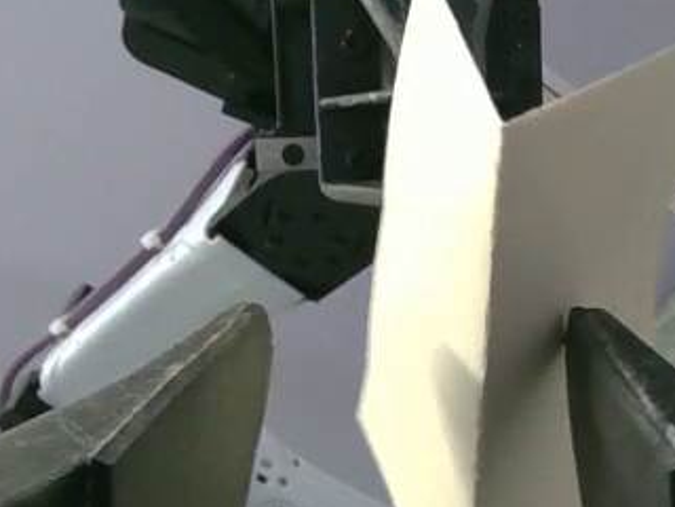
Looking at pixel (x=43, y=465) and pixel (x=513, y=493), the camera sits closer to pixel (x=43, y=465).
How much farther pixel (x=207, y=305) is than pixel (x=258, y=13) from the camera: 12.3 cm.
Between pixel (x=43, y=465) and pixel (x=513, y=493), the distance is 7.8 cm.
